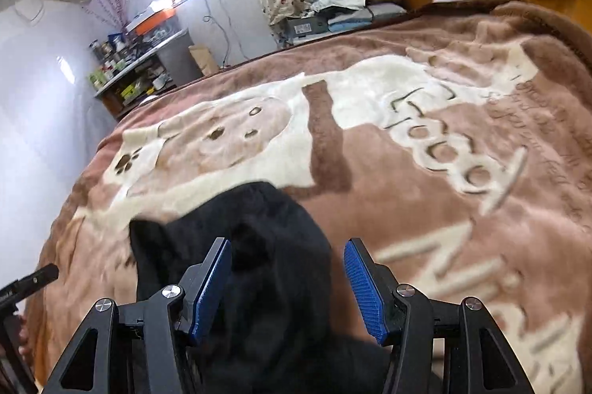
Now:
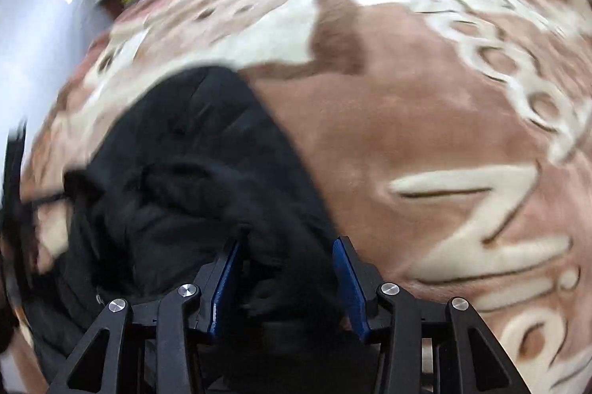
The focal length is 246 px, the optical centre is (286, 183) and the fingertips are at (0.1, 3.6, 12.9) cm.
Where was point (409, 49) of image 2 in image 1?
[378, 164]
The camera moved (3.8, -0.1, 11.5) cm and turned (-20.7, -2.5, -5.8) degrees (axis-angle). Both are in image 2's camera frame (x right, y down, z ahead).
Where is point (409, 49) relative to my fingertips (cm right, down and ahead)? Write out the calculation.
Same point in image 1: (378, 164)
Lens distortion: too large to triangulate
Estimated depth ≈ 18.7 cm
Right of the camera ≈ 11.7 cm
Down from the camera ≈ -12.8 cm
From the fingertips = (right, down, depth) - fingertips = (11.7, -12.8, 18.7) - (0.1, 3.6, 12.9) = (11.6, -16.4, 5.8) cm
Between the fingers? no
